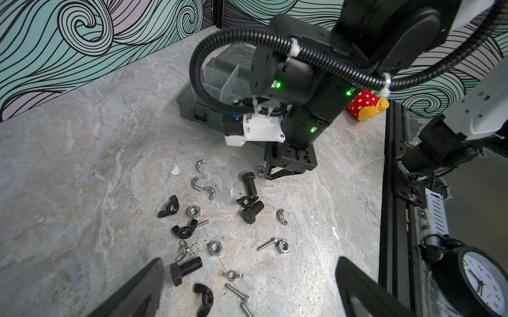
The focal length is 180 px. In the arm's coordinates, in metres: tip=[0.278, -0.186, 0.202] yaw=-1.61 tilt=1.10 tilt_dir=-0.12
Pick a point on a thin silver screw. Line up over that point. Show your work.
Thin silver screw: pixel (272, 241)
Where the gripper would land: (230, 284)
Error right in the picture ~ 0.067 m
Error up in the picture ~ 0.057 m
Picture right, in the arm's axes = (cos(yaw), sin(yaw)) = (cos(-1.61), sin(-1.61)) = (-0.039, -0.999)
Picture up, in the arm's axes = (-sin(yaw), cos(yaw)) = (0.999, -0.039)
Move = error right * picture right + error up * picture up = 0.067 * (-0.039, -0.999) + 0.057 * (0.999, -0.039) = (0.054, -0.069) m
Target = tip + move = (0.278, -0.186) + (0.054, -0.069) = (0.332, -0.255) m
Length of the move = sqrt(0.054**2 + (-0.069)**2) = 0.088 m
Lined up before moving (within 0.02 m)? 0.088 >= 0.02, so no
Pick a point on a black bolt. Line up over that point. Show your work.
Black bolt: pixel (180, 270)
Where the gripper would land: (230, 284)
Error right in the picture ~ -0.070 m
Error up in the picture ~ 0.015 m
Picture right, in the arm's axes = (cos(yaw), sin(yaw)) = (cos(-1.61), sin(-1.61)) = (-0.039, -0.999)
Picture up, in the arm's axes = (-sin(yaw), cos(yaw)) = (0.999, -0.039)
Move = error right * picture right + error up * picture up = -0.070 * (-0.039, -0.999) + 0.015 * (0.999, -0.039) = (0.018, 0.069) m
Target = tip + move = (0.278, -0.186) + (0.018, 0.069) = (0.296, -0.117) m
Length of the move = sqrt(0.018**2 + 0.069**2) = 0.071 m
Lined up before moving (within 0.02 m)? 0.071 >= 0.02, so no
